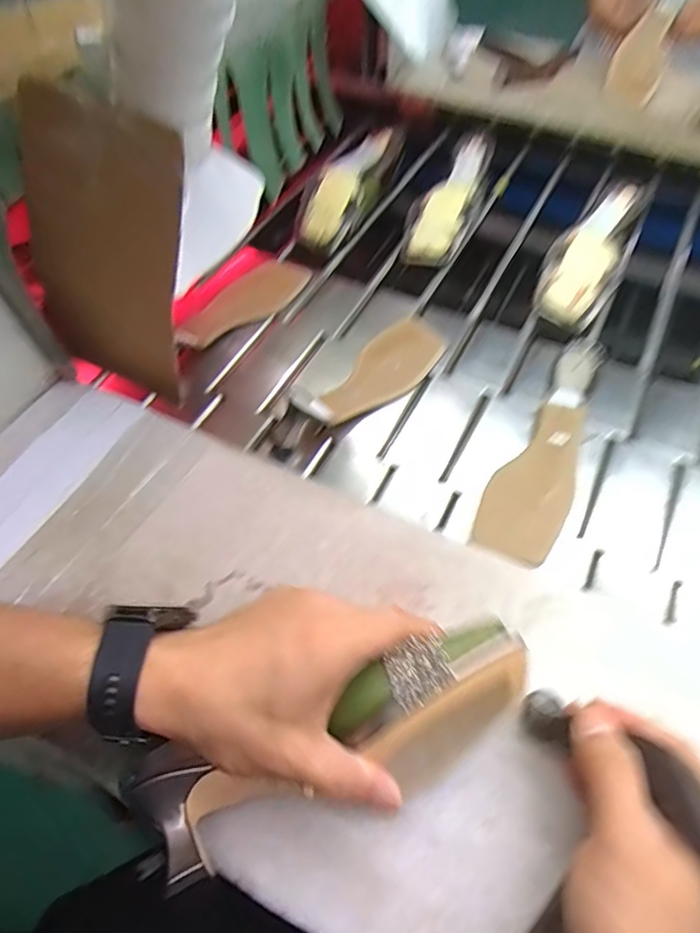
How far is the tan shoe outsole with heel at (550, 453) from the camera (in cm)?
51.0
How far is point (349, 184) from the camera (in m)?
0.717
